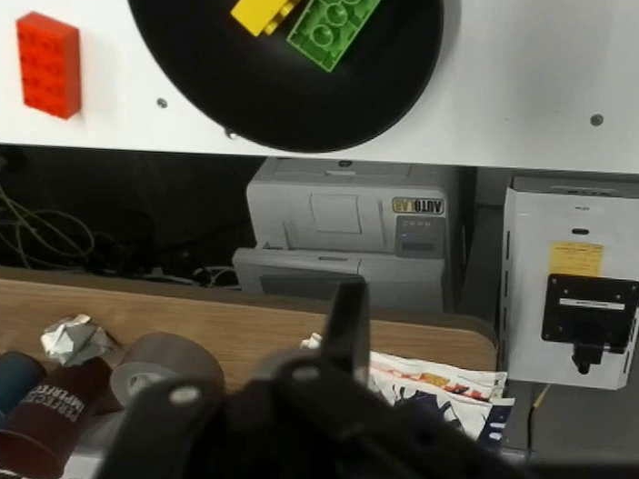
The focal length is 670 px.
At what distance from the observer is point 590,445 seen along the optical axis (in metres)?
1.069

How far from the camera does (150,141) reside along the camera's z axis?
0.520 meters

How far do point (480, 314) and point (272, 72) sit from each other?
28.50 inches

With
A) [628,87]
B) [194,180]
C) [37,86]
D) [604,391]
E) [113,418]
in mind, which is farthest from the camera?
[194,180]

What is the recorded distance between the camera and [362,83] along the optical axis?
41.9 centimetres

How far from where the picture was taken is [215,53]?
16.55 inches

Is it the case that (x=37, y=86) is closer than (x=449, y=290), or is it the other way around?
(x=37, y=86)

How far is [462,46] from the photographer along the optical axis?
1.332 feet

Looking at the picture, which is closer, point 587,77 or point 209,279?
point 587,77

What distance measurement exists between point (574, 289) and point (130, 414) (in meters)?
0.929

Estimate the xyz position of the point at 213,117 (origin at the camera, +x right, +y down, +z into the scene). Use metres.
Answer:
(-0.061, -0.072, 0.413)

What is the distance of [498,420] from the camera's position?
663 mm

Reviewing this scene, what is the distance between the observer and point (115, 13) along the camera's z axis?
470 mm

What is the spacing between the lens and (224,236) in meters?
1.497

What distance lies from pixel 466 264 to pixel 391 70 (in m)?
0.830

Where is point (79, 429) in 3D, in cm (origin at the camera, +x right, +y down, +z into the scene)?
(-24.7, 20.0, 73.7)

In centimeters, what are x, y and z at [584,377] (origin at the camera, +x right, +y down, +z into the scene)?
(42.8, 22.4, 102.5)

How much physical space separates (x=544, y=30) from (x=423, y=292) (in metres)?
0.776

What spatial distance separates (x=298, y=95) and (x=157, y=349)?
0.389 metres

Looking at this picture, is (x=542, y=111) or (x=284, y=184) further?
(x=284, y=184)

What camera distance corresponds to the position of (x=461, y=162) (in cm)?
44.8

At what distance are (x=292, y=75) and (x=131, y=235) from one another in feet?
4.010

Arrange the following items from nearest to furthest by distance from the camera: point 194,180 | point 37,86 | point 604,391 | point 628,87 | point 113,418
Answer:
point 628,87, point 37,86, point 113,418, point 604,391, point 194,180
